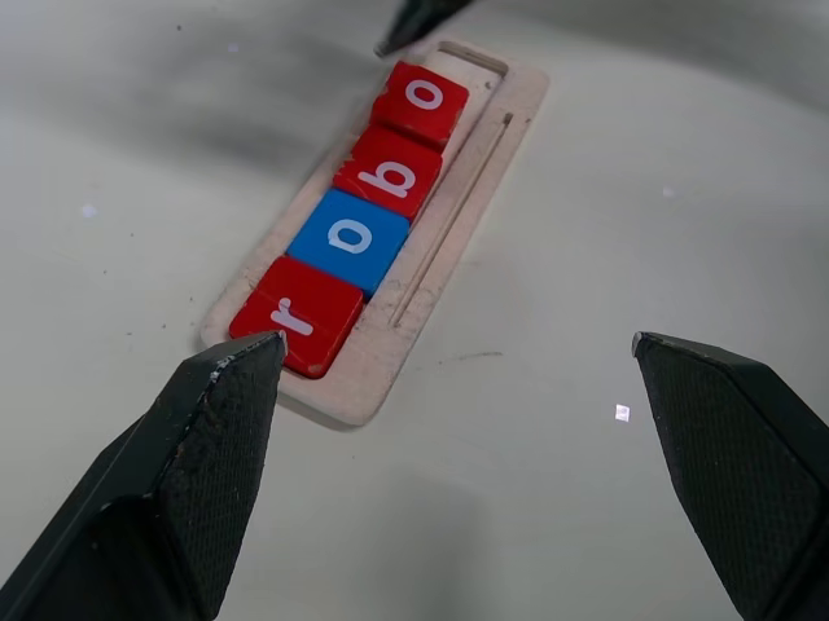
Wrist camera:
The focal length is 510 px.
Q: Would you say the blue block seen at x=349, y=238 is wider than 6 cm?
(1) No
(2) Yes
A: (1) No
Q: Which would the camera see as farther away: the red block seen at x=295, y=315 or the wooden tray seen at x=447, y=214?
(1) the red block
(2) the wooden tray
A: (2) the wooden tray
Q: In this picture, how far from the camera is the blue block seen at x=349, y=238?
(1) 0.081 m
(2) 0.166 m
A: (2) 0.166 m
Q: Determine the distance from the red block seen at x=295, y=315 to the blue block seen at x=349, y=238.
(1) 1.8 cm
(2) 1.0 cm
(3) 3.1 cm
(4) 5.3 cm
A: (3) 3.1 cm
